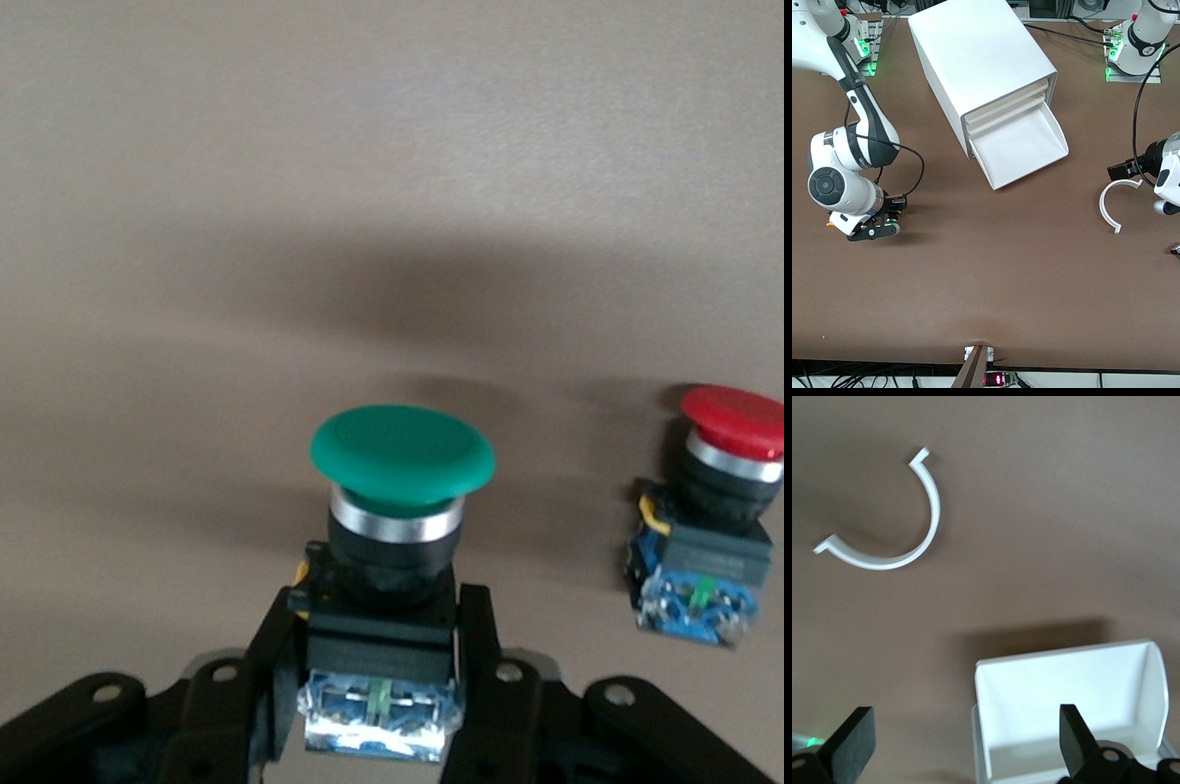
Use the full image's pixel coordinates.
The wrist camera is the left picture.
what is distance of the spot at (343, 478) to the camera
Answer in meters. 0.132 m.
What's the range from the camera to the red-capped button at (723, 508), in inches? About 7.3 in.
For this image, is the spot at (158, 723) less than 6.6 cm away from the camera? nope
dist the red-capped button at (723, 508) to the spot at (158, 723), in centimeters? Just about 16.2 cm.
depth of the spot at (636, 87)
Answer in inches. Depth: 7.1 in.
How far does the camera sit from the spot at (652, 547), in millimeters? I'd say 198 mm.
